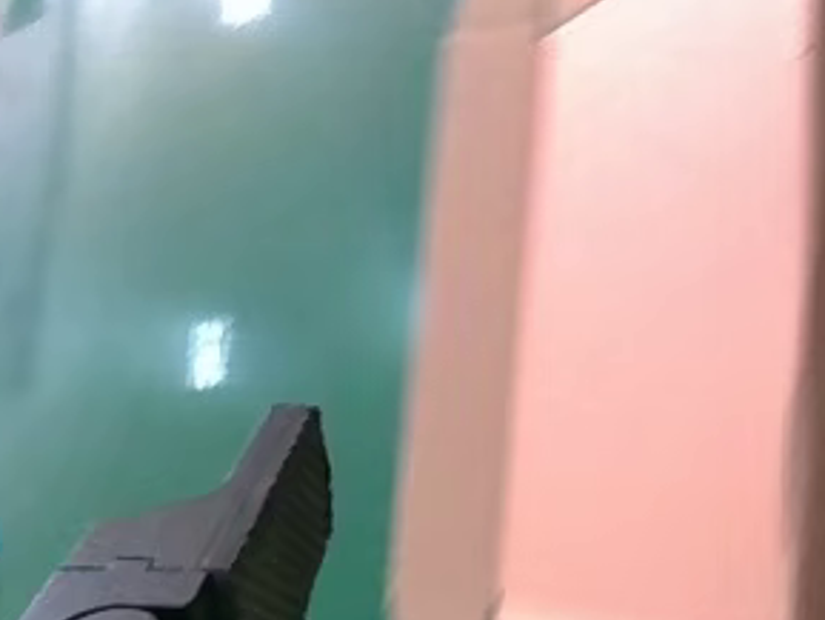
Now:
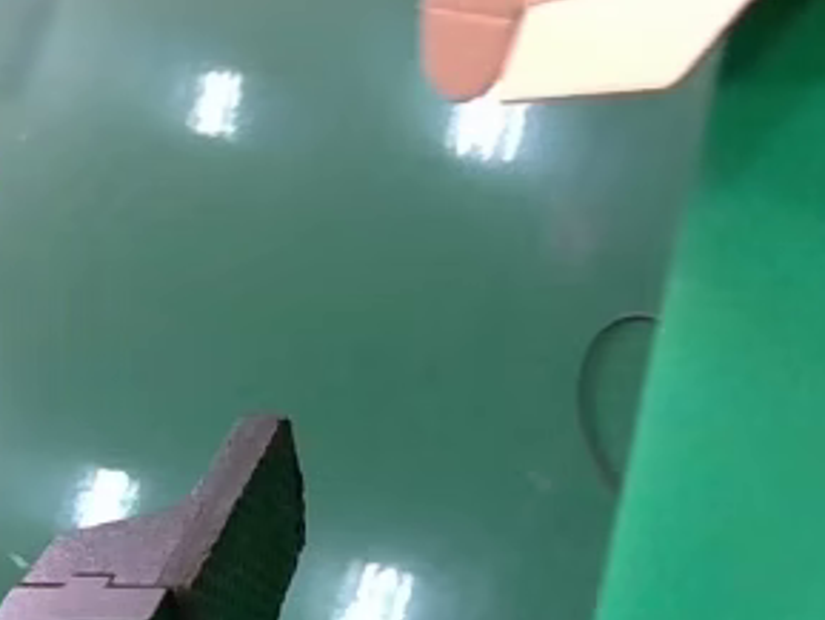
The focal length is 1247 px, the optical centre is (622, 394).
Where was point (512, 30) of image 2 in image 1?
out of view
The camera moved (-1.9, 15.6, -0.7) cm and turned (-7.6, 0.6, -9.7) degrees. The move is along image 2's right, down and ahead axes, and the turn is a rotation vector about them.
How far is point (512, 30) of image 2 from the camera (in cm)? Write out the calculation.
Match in image 1: out of view, so can't triangulate
Depth by eye: about 47.5 cm
